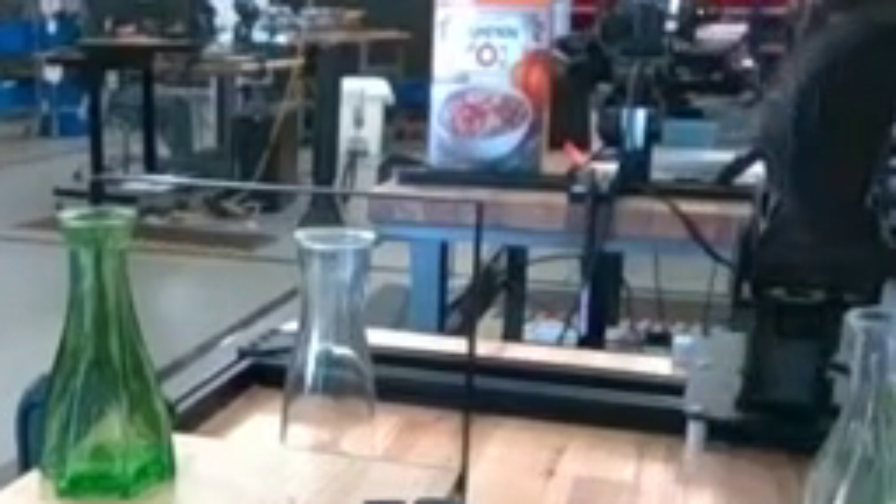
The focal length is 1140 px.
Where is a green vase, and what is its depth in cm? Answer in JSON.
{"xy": [106, 449], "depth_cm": 52.7}
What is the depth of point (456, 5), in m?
1.974
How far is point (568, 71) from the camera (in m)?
1.992
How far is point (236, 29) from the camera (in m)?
4.980
